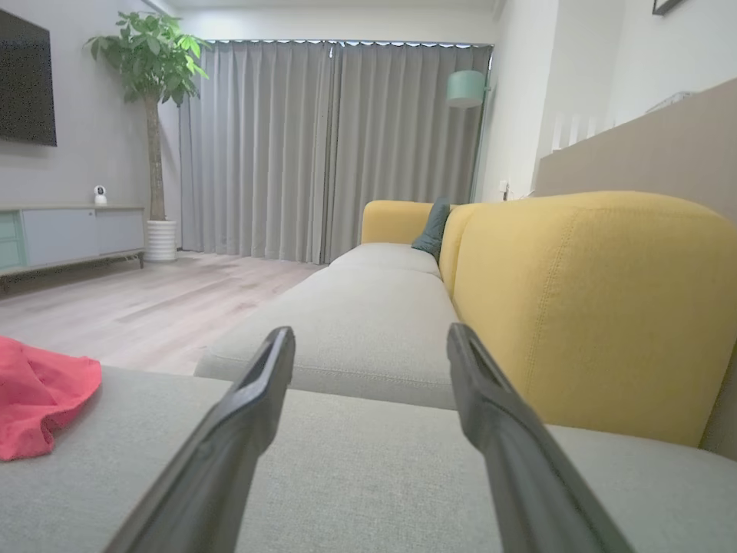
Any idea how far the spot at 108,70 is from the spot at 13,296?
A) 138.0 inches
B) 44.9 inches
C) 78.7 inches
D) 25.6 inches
C) 78.7 inches
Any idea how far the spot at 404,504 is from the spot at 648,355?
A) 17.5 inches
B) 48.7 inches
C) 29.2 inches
A) 17.5 inches
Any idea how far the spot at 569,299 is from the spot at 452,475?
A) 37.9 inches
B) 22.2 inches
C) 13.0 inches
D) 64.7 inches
C) 13.0 inches
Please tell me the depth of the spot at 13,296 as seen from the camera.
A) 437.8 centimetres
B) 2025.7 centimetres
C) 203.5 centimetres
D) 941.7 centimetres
C) 203.5 centimetres
